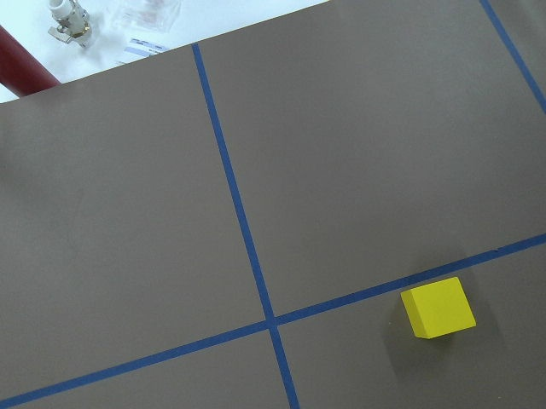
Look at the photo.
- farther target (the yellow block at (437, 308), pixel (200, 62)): Pixel (200, 62).
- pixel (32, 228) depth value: 51 centimetres.
